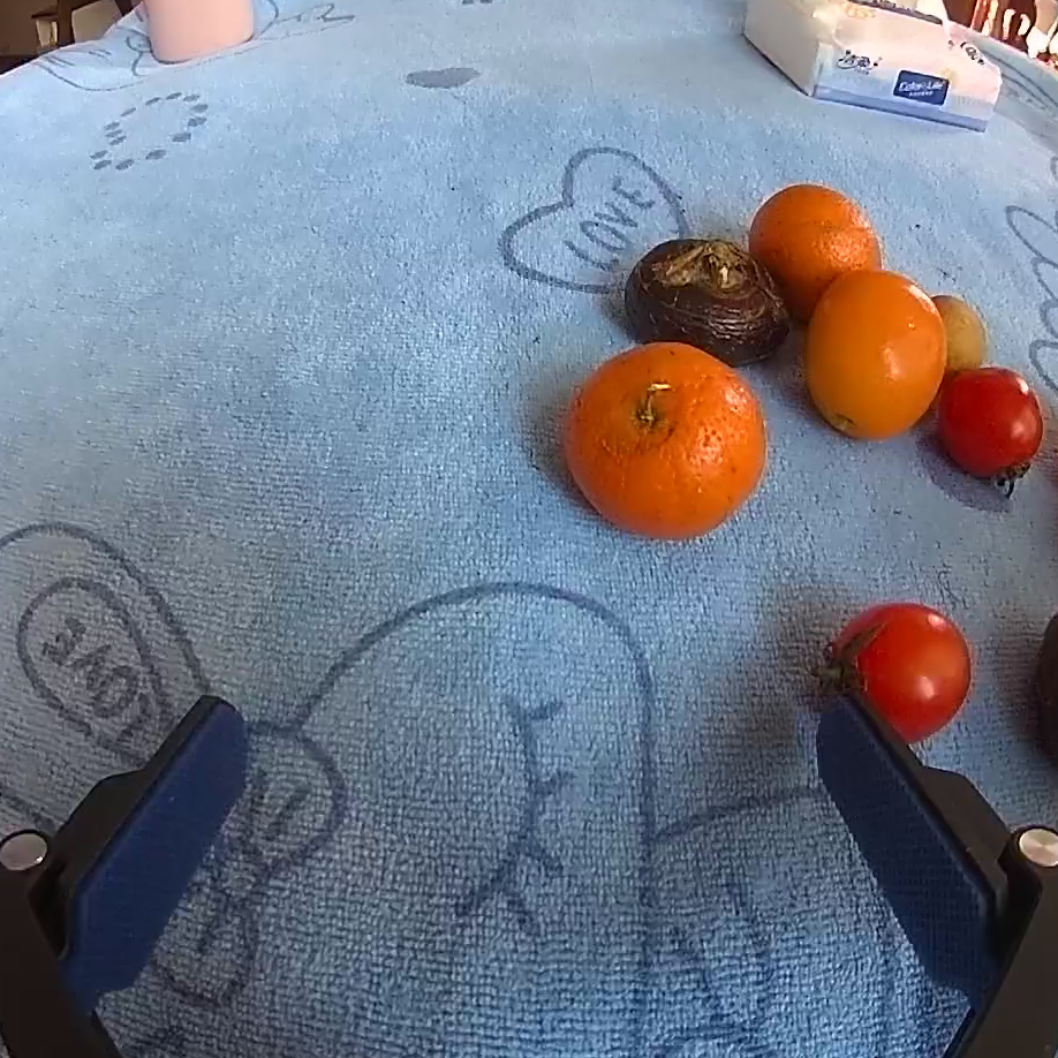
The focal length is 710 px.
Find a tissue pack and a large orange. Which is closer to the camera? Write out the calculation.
Tissue pack: at (840, 45), depth: about 26.2 cm
Large orange: at (662, 436), depth: about 12.1 cm
Comparison: 12.1 < 26.2
Closer: large orange
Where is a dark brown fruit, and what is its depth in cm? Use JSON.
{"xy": [707, 295], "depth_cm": 15.9}
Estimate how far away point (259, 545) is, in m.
0.134
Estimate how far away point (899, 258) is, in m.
0.210
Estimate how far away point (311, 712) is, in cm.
11.5
